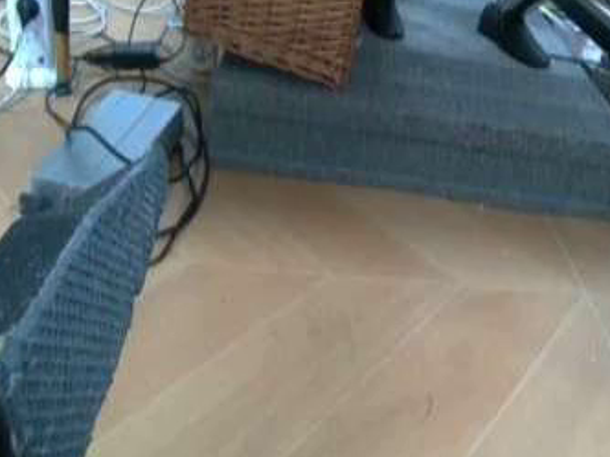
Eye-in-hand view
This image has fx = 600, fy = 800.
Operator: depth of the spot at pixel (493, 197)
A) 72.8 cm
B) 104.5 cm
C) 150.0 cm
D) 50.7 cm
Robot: B
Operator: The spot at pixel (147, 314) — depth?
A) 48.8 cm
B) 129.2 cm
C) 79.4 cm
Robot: C
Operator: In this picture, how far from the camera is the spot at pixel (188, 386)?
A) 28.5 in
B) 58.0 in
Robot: A
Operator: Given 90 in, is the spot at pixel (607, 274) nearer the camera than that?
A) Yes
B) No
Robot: A
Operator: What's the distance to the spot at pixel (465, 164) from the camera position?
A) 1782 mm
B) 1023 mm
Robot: B
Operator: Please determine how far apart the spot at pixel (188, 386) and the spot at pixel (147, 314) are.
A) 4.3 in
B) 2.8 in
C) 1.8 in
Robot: A
